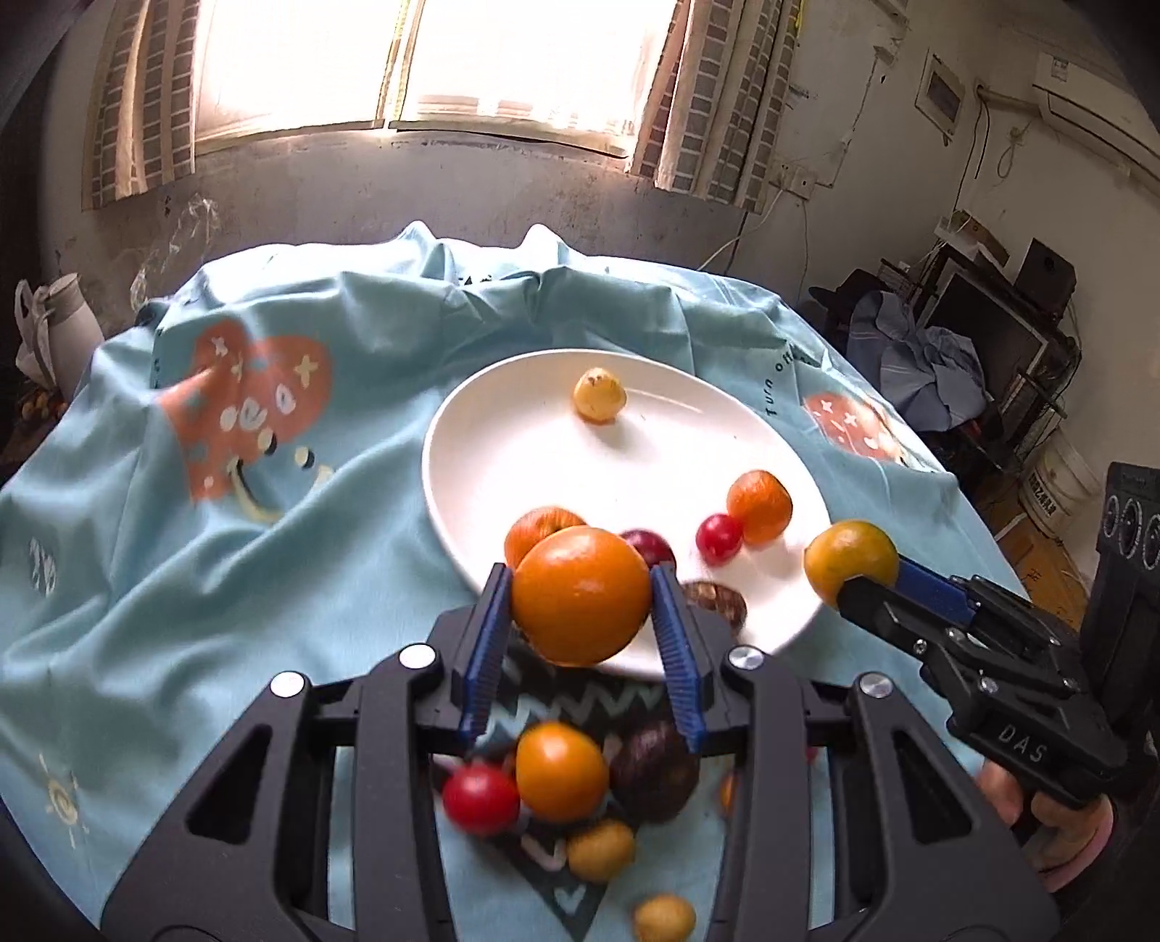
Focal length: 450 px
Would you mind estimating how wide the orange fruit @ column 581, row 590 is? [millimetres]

Around 37 millimetres, I'd say.

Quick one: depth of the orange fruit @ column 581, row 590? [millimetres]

108 millimetres.

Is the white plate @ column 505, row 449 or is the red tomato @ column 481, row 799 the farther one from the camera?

The white plate sits farther back.

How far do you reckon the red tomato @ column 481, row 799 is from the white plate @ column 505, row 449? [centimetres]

20.2 centimetres

